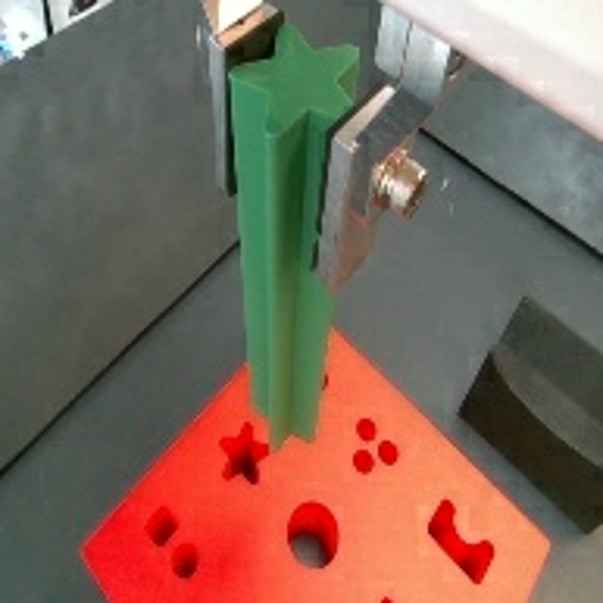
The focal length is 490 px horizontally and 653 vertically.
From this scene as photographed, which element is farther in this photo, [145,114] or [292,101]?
[145,114]

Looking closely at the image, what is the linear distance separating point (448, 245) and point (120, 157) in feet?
1.13

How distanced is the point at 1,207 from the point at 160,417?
18.3 cm

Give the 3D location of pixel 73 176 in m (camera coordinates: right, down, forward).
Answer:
(-0.196, -0.081, 0.405)

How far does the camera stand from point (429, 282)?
0.52 meters

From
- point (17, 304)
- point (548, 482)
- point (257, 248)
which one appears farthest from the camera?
point (548, 482)

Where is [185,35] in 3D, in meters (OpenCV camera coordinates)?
(-0.112, -0.193, 0.466)

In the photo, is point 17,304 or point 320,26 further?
point 320,26

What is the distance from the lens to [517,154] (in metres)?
0.60

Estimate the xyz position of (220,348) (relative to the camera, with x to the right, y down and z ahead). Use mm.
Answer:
(-77, 33, 456)

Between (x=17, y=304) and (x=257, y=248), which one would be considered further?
(x=17, y=304)

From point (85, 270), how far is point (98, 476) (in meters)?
0.13

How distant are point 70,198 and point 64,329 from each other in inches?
3.33

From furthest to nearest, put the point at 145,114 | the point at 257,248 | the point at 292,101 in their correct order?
the point at 145,114 > the point at 257,248 > the point at 292,101

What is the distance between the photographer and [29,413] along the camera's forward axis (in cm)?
38.8

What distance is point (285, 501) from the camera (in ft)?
1.13

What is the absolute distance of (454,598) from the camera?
0.32 m

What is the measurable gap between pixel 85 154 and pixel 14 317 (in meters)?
0.12

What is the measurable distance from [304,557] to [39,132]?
0.33 meters

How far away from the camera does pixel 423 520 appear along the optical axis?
34.7 cm

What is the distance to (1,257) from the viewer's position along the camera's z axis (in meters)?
0.37

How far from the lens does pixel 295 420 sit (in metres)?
0.22

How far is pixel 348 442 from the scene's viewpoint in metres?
0.37
